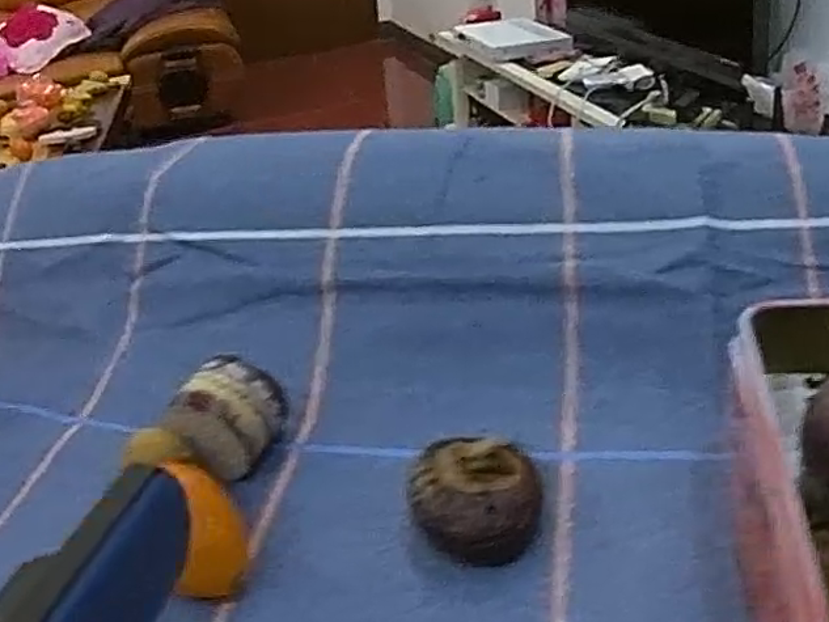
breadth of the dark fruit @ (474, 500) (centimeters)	3.8
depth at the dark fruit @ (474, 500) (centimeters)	20.8
